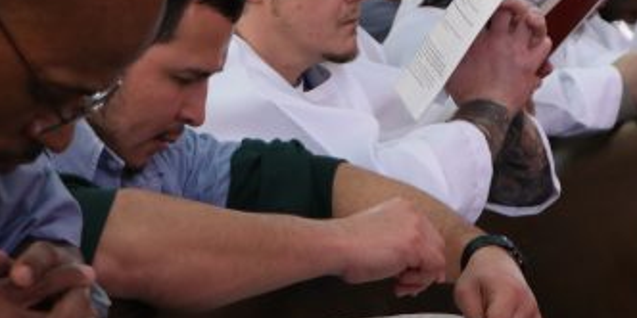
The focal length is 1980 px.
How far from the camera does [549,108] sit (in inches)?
175

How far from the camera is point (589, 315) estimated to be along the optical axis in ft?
11.7

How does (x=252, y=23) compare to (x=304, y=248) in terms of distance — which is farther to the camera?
(x=252, y=23)

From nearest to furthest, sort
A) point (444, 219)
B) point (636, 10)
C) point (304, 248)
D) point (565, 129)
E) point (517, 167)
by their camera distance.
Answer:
1. point (304, 248)
2. point (444, 219)
3. point (517, 167)
4. point (565, 129)
5. point (636, 10)

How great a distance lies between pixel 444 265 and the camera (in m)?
2.70

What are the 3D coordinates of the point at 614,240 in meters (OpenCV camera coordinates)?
(0.59, 0.16, 3.91)

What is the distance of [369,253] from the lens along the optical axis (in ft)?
8.34

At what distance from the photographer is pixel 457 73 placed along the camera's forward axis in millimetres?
3582

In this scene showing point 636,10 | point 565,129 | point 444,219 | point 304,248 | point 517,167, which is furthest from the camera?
point 636,10

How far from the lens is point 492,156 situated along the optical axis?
3.38 metres

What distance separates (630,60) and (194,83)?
2.09 meters

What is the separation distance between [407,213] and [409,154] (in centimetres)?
66

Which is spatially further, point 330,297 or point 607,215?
point 607,215

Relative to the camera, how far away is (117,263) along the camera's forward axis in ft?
7.35

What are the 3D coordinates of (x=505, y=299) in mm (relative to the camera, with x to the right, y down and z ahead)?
(254, 192, 2681)

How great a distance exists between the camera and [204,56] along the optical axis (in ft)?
8.66

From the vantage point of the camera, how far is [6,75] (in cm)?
179

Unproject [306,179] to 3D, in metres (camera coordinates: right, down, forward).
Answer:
(-0.02, 0.03, 2.87)

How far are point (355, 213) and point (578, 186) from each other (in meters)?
1.25

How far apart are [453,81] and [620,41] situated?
88.2 inches

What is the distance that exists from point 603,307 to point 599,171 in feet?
1.41

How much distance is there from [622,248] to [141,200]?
1.80 m

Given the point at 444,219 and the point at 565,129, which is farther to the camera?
the point at 565,129
